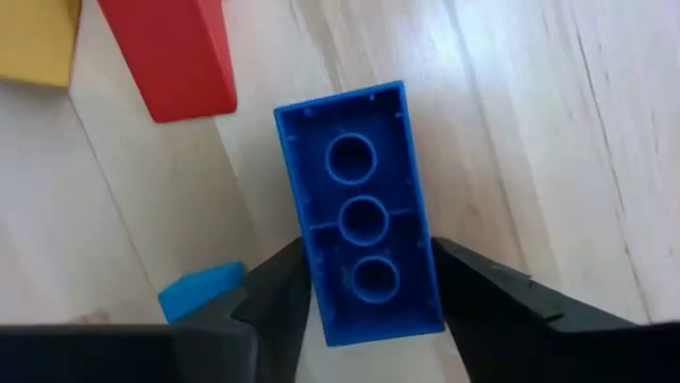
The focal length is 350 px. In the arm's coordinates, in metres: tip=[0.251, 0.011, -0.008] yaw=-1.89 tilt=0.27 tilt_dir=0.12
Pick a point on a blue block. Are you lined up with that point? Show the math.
Blue block: at (362, 213)
Where the gripper would land: (378, 252)
Gap right in the picture ≈ -0.003 m
Gap up in the picture ≈ 0.017 m
Picture right, in the arm's axes = (cos(yaw), sin(yaw)) = (cos(-1.89), sin(-1.89)) = (-0.314, -0.949)
Picture up, in the arm's axes = (-sin(yaw), cos(yaw)) = (0.949, -0.314)
Move = gap right × picture right + gap up × picture up = -0.003 × (-0.314, -0.949) + 0.017 × (0.949, -0.314) = (0.017, -0.002) m
Goal = tip + move = (0.251, 0.011) + (0.017, -0.002) = (0.268, 0.009) m
Length of the move = √(0.017² + (-0.002)²) = 0.017 m
Lined up (within 0.02 m)? 0.017 < 0.02, so yes
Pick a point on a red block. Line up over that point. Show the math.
Red block: at (170, 53)
Where the gripper would land: (378, 252)
Gap right in the picture ≈ -0.060 m
Gap up in the picture ≈ 0.059 m
Picture right, in the arm's axes = (cos(yaw), sin(yaw)) = (cos(-1.89), sin(-1.89)) = (-0.314, -0.949)
Picture up, in the arm's axes = (-sin(yaw), cos(yaw)) = (0.949, -0.314)
Move = gap right × picture right + gap up × picture up = -0.060 × (-0.314, -0.949) + 0.059 × (0.949, -0.314) = (0.075, 0.038) m
Goal = tip + move = (0.251, 0.011) + (0.075, 0.038) = (0.326, 0.049) m
Length of the move = √(0.075² + 0.038²) = 0.084 m
Lined up before moving (within 0.02 m)? 0.084 ≥ 0.02, so no
